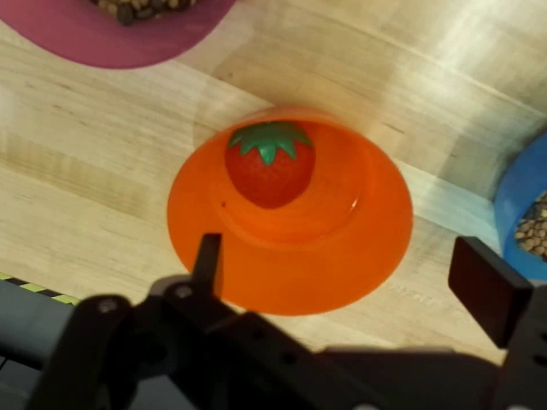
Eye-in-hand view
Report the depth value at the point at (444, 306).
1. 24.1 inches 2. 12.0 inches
2. 12.0 inches

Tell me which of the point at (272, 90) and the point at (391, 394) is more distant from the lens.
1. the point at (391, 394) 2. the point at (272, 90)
2. the point at (272, 90)

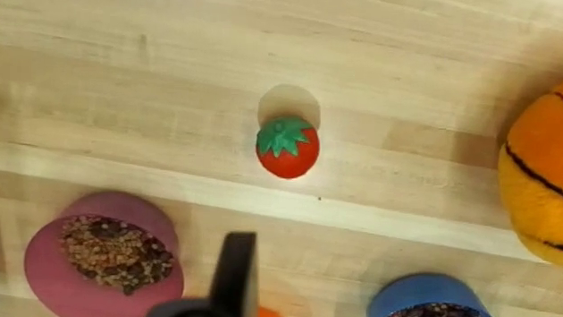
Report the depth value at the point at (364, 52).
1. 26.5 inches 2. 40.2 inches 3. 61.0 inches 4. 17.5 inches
4. 17.5 inches

